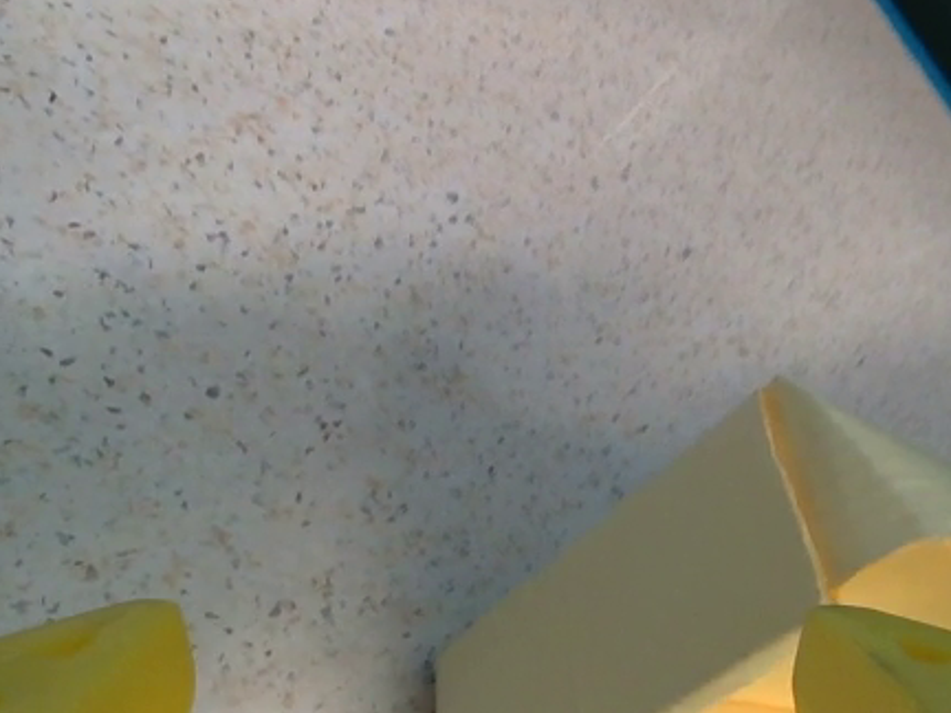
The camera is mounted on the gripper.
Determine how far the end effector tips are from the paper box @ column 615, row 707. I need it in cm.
~6.0 centimeters
